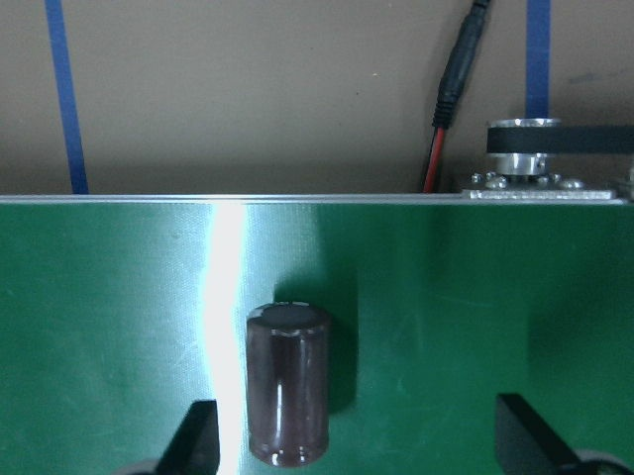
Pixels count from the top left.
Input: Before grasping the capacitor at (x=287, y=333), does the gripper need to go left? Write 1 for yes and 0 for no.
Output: 1
